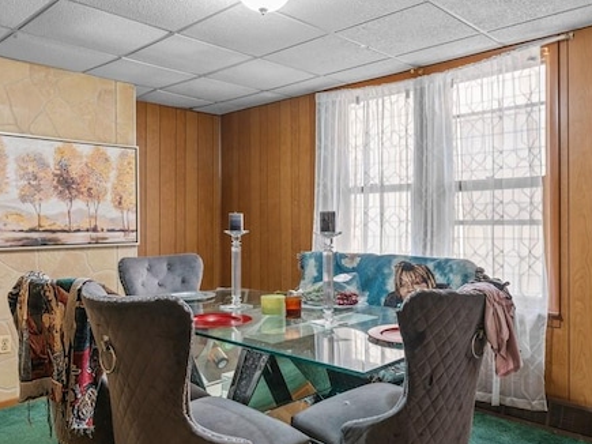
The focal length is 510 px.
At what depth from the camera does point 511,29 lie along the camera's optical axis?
298cm

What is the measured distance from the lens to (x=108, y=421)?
2045mm

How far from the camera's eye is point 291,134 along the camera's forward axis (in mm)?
4754

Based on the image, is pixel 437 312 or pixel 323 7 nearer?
pixel 437 312

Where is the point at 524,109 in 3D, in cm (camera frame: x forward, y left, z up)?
(319, -143, 71)

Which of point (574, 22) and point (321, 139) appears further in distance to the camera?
point (321, 139)

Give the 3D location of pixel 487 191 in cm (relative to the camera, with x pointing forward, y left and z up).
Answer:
(336, -126, 20)

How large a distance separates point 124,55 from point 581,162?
9.82 feet

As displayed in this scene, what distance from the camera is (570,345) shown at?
10.1ft

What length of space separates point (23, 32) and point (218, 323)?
2.11 metres

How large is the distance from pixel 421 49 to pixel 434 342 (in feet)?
7.64

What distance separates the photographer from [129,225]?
4219mm

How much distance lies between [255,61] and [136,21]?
3.23ft

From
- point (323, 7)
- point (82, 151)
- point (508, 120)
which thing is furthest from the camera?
point (82, 151)

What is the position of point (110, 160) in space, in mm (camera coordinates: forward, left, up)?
(4074, 1464, 492)

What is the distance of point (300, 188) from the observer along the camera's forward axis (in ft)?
15.4

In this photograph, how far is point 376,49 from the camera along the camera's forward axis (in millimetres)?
3361

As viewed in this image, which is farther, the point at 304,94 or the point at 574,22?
the point at 304,94

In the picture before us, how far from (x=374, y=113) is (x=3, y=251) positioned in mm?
2866

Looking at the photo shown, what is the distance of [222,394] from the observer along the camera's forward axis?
9.24 ft

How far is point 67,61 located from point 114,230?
4.30 feet

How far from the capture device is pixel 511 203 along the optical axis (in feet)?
10.7

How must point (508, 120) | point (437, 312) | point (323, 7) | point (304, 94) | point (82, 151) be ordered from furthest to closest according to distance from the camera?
1. point (304, 94)
2. point (82, 151)
3. point (508, 120)
4. point (323, 7)
5. point (437, 312)
